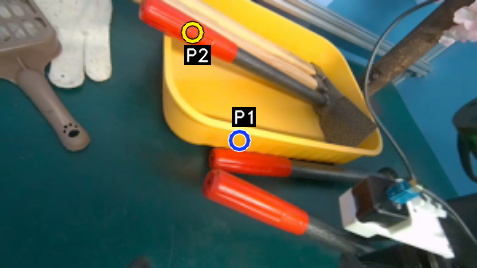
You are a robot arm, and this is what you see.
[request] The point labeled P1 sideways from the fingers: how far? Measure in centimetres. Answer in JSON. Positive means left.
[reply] {"left_cm": 0.4}
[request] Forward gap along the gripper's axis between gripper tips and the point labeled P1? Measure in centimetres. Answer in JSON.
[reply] {"result_cm": 16.8}
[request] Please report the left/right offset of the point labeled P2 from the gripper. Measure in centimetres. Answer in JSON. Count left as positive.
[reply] {"left_cm": 5.4}
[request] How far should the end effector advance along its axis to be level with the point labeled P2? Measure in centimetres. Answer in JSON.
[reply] {"result_cm": 20.1}
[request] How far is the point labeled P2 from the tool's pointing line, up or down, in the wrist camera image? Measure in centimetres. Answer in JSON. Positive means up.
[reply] {"up_cm": 5.6}
